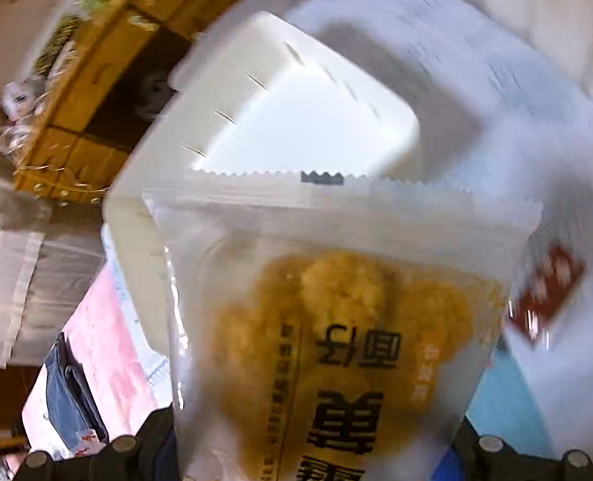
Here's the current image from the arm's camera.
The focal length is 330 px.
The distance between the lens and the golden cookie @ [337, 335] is 6 centimetres.
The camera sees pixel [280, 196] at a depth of 7 centimetres.
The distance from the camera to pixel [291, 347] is 7 centimetres.
